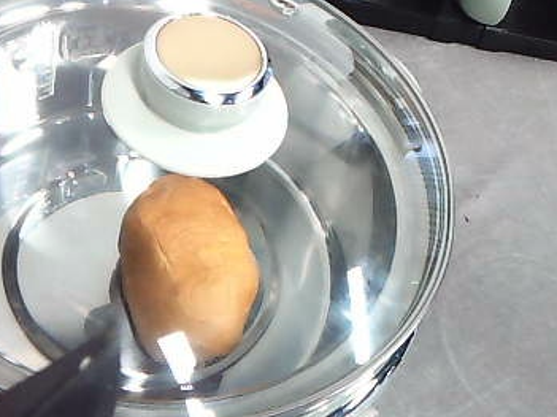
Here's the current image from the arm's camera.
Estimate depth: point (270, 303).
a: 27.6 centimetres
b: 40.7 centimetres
b
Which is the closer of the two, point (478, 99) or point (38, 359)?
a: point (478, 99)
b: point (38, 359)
b
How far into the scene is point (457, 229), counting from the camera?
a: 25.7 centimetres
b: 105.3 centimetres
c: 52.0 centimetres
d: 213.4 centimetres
c
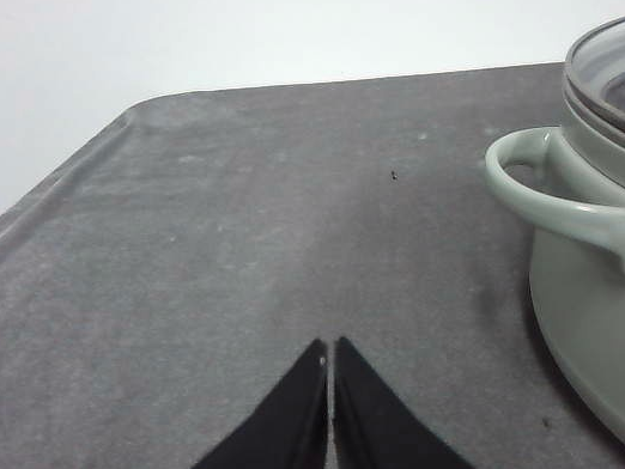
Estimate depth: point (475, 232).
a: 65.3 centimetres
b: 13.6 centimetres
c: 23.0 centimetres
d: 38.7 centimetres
d
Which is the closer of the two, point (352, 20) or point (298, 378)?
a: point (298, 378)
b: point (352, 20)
a
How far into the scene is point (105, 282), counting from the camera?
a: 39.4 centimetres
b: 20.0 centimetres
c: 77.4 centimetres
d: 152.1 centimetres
a
